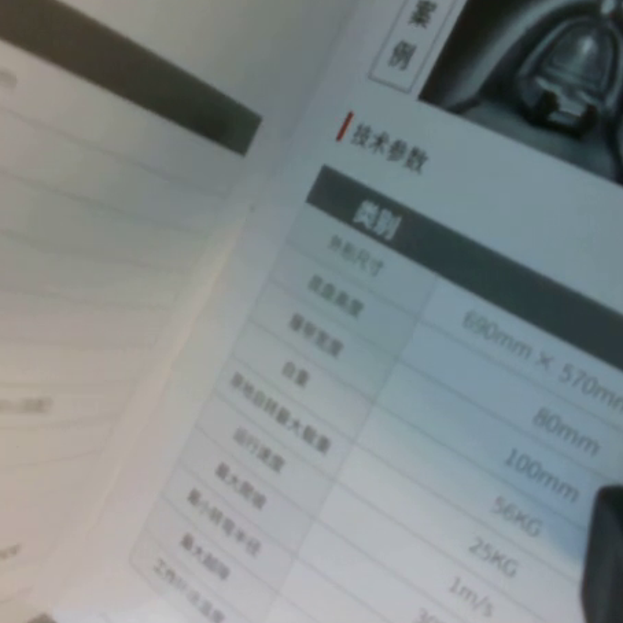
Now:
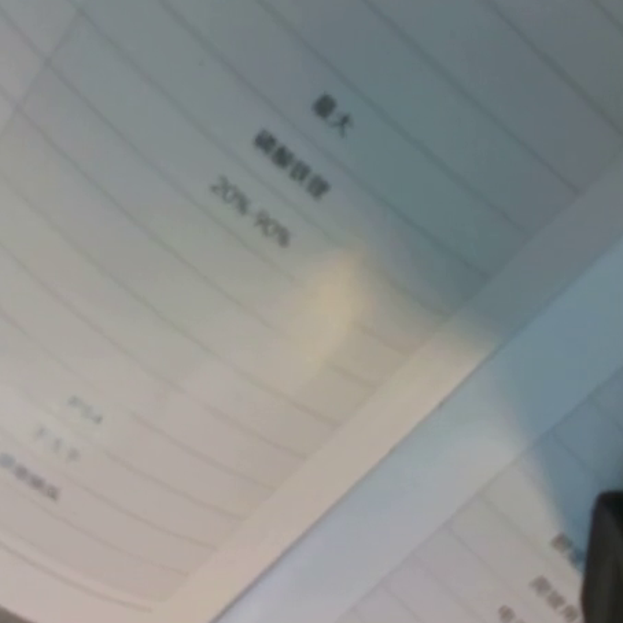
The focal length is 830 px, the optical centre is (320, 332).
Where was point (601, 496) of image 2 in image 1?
on the gripper
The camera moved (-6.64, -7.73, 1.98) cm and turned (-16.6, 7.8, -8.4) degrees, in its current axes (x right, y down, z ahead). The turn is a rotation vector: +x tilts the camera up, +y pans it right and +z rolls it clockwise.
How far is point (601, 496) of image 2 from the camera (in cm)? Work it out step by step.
In image 1: it moves with the camera, so can't triangulate
Depth by eye: about 11.6 cm
